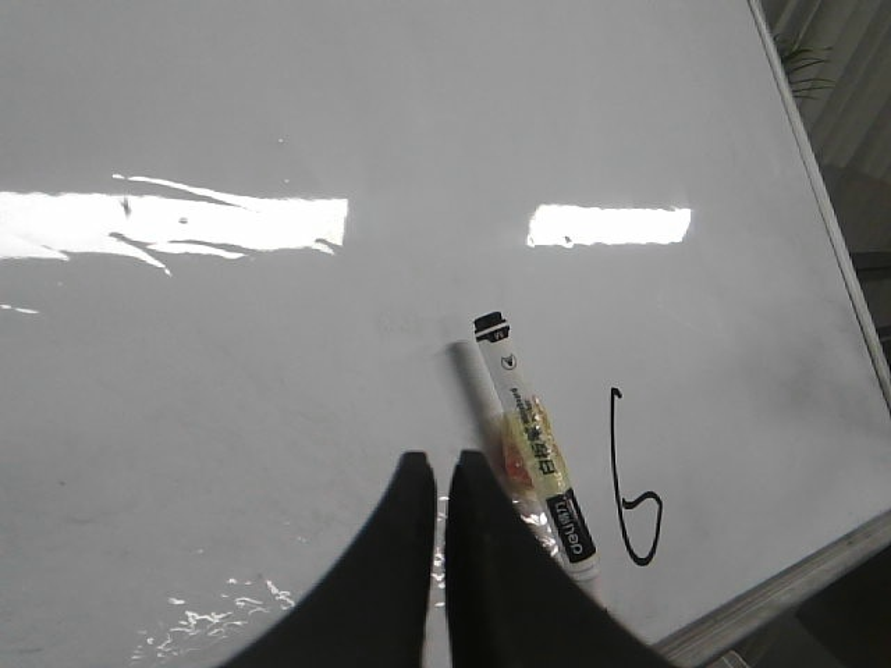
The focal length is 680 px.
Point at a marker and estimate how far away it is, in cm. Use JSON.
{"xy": [533, 459], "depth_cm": 29.4}
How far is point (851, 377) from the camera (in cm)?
50.8
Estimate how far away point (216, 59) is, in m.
0.281
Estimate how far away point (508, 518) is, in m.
0.090
